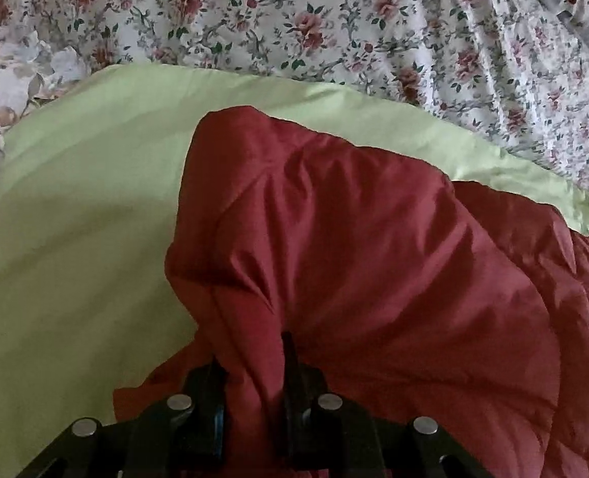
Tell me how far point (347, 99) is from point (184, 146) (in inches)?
7.85

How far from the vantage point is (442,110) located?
0.396 meters

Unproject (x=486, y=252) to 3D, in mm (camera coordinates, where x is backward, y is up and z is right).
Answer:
(-140, -5, 100)

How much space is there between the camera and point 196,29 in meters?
0.299

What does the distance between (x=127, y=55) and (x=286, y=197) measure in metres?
0.352

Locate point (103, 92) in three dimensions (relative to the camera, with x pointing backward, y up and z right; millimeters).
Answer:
(-271, 167, -202)

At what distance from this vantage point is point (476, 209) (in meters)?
0.174

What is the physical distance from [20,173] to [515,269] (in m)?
0.395

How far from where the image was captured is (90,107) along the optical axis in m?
0.260

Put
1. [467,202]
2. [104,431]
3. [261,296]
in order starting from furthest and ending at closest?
[467,202] → [261,296] → [104,431]

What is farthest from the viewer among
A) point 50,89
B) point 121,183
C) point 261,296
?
point 50,89

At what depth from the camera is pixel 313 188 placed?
12.0 cm

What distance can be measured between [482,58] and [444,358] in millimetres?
420

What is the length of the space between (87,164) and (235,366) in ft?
0.795

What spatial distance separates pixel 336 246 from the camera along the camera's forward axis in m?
0.111

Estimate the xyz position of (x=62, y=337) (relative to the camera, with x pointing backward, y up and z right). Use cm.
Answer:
(-14.9, -6.0, -14.3)

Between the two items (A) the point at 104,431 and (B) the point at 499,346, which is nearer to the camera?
(A) the point at 104,431

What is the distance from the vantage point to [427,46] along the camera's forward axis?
321mm

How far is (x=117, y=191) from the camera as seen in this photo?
0.222 meters

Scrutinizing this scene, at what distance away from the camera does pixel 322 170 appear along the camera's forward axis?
0.407ft

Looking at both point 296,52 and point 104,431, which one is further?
point 296,52

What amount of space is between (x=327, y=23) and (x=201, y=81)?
16.3 centimetres
